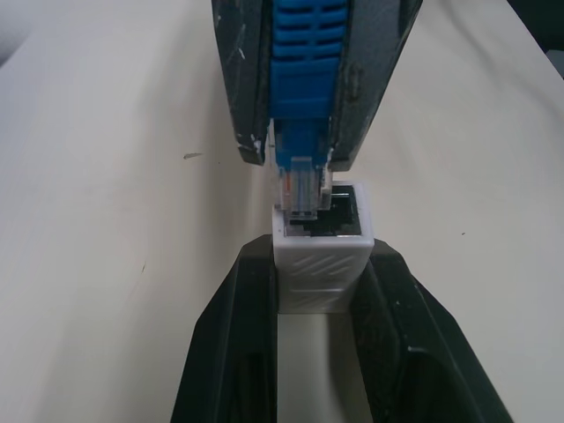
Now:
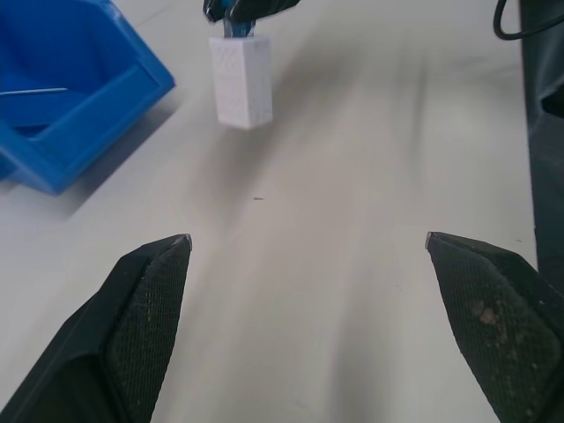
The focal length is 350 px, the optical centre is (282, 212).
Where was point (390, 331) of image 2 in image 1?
[483, 304]
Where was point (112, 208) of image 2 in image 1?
out of view
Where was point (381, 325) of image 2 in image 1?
[463, 299]
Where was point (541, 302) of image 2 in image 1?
on the gripper
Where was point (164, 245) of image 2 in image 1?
on the gripper
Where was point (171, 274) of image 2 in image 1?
on the gripper
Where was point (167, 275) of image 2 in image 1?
on the gripper
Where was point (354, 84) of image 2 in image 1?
out of view
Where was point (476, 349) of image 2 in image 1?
on the gripper
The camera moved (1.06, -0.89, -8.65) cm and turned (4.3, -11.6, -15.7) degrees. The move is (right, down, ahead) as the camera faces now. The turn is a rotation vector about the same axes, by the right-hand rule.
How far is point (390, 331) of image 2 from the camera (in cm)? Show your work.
In image 1: (483, 304)
Lens distortion: small
With the camera's turn undone = (483, 304) rotated by (-4.3, 11.6, 15.7) degrees = (554, 420)
Disparity in x = 554 - 390 = 164 px
Pixels from centre = 554 - 282 = 272 px
Depth = (focal length × move right - pixels from centre × move ahead) / disparity = (350 × 1.06 - 272 × (-8.65)) / 164 = (371 - (-2352.8)) / 164 = 2723.8 / 164 = 16.6 cm
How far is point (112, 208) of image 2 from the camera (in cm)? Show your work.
In image 1: out of view, so can't triangulate
Depth by eye ≈ 21.1 cm
